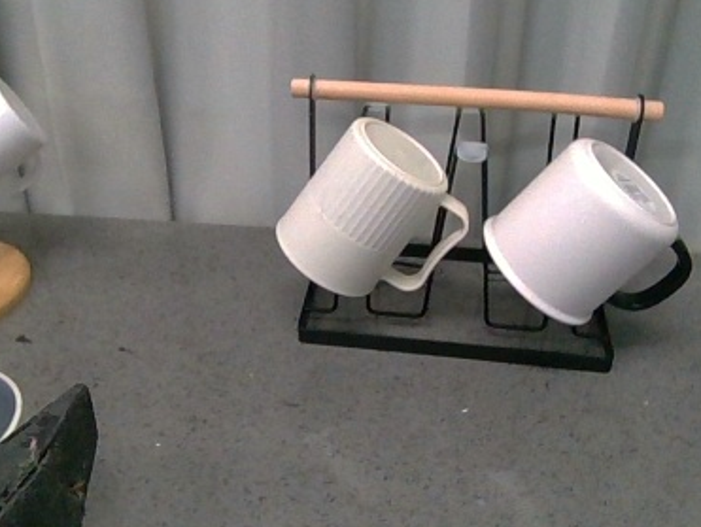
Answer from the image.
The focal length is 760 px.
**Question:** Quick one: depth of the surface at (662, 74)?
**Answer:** approximately 25.0 in

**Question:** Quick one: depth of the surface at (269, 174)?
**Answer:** approximately 26.3 in

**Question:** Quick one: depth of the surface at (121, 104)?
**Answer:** approximately 25.2 in

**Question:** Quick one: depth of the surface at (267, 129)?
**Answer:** approximately 25.4 in

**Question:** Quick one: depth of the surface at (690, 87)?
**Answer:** approximately 24.9 in

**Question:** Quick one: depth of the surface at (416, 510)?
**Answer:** approximately 17.0 in

